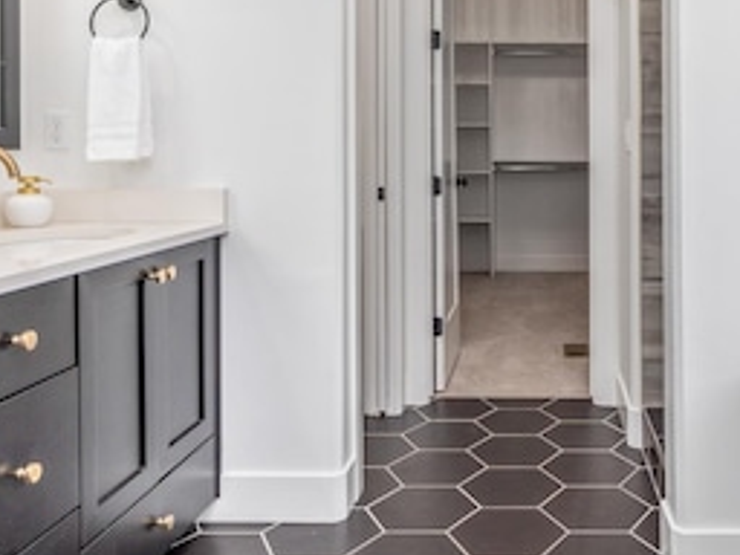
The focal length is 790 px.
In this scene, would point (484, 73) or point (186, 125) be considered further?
point (484, 73)

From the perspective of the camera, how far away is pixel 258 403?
239cm

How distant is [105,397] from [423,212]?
1.60 meters

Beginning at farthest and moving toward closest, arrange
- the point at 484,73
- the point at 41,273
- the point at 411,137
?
the point at 484,73
the point at 411,137
the point at 41,273

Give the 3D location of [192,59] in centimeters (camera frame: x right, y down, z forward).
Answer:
(-47, -61, 227)

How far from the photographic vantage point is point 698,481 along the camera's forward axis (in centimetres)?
182

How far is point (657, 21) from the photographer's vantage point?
2.41 metres

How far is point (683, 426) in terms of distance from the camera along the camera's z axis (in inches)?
71.5

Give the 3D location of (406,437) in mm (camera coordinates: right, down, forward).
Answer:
(155, 550, 2928)

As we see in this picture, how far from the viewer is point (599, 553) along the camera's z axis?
2017mm

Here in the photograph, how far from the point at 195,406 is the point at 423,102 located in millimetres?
1445

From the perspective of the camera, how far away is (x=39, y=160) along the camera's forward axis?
2405 millimetres

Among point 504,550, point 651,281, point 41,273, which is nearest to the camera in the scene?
point 41,273

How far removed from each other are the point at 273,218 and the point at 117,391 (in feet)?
2.12

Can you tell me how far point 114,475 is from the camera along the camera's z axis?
6.16ft

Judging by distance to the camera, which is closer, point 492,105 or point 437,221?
point 437,221

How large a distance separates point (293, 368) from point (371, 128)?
944mm

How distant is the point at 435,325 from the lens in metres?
3.28

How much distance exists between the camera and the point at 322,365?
234cm

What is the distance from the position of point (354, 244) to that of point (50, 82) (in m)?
0.94

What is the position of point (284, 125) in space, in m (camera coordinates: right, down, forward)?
(-0.22, -0.43, 2.26)

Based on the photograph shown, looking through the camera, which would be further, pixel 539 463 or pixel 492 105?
pixel 492 105

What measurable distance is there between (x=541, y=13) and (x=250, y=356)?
4.60 meters
